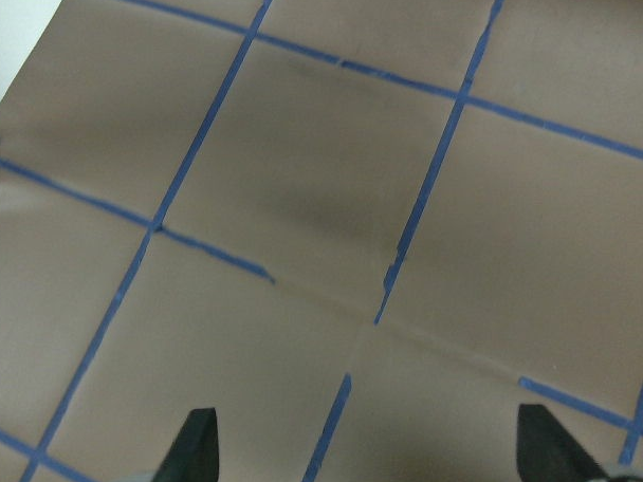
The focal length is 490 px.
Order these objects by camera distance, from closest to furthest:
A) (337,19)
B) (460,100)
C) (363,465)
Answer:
(363,465) → (460,100) → (337,19)

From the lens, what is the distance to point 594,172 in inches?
18.33

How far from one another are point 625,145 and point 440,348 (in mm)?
266

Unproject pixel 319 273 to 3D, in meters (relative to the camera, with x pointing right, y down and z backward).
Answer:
(-0.002, 0.031, -0.471)

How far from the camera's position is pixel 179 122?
52.4cm

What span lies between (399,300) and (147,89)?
353mm

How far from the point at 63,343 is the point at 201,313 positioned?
0.458 ft

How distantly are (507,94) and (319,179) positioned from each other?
0.679 feet

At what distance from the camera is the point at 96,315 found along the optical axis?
0.48m

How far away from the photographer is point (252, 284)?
0.47 m

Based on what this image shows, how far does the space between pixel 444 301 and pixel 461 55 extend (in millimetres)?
257

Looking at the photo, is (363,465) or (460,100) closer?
(363,465)

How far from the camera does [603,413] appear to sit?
1.372 ft

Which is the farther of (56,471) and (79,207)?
(79,207)

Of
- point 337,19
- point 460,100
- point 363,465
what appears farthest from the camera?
point 337,19

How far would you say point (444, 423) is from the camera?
43.0cm

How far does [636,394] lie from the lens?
419mm

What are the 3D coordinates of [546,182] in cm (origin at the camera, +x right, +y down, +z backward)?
(21.5, -5.6, -46.8)

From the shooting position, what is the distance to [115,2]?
0.57 m

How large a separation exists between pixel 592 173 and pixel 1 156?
0.61 m

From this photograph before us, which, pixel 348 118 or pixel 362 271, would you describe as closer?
pixel 362 271

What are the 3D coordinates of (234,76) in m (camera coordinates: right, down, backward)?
(-0.094, -0.178, -0.530)

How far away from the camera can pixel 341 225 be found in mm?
480
